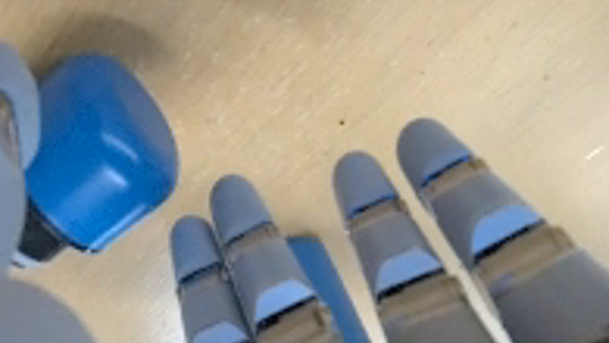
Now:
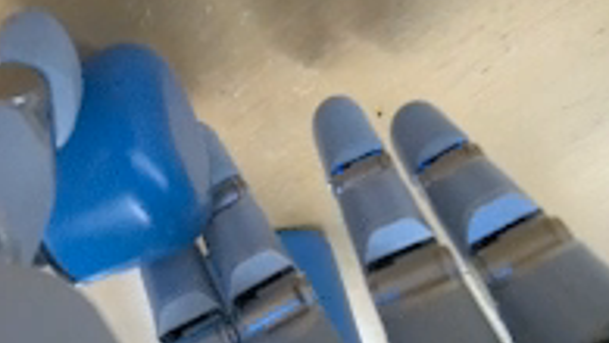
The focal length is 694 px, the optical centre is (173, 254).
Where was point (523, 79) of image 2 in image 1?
[459, 73]
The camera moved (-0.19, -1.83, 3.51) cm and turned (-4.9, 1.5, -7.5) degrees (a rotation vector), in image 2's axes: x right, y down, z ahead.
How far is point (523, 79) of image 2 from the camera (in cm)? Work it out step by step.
In image 1: (459, 73)
Lens distortion: small, but non-square pixels can throw off triangulation
Depth by eye ≈ 21.4 cm
